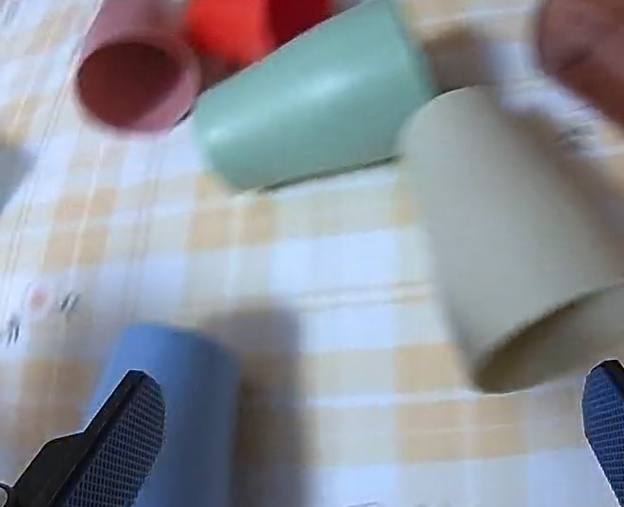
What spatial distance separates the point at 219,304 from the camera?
0.910 ft

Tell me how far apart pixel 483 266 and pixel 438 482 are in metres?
0.092

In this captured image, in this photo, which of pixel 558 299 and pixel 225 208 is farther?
pixel 225 208

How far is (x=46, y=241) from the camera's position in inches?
13.31

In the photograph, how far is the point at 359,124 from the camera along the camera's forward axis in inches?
9.47

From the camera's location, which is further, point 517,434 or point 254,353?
point 254,353

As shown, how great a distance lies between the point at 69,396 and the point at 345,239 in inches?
6.59

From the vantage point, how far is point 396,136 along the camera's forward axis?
0.243 meters

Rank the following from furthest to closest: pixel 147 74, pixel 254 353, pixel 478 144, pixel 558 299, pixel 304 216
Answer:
pixel 147 74 → pixel 304 216 → pixel 254 353 → pixel 478 144 → pixel 558 299

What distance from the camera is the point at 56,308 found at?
1.026ft

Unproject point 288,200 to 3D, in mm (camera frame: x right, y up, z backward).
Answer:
(-12, 26, -290)

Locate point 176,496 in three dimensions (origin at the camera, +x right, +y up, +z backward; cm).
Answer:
(-4.8, -8.3, -18.6)

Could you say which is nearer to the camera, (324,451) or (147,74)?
(324,451)

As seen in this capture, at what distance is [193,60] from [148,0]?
52 millimetres

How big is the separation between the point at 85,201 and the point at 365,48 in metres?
0.204

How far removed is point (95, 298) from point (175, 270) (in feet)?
0.171

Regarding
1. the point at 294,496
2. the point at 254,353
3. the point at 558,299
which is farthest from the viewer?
the point at 254,353

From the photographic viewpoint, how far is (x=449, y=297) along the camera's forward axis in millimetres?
192

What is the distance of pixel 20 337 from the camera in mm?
314

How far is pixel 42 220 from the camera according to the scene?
0.347m

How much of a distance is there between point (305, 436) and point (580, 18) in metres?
0.212

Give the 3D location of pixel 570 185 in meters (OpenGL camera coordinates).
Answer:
(0.089, 0.023, -0.186)

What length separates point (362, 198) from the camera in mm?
277
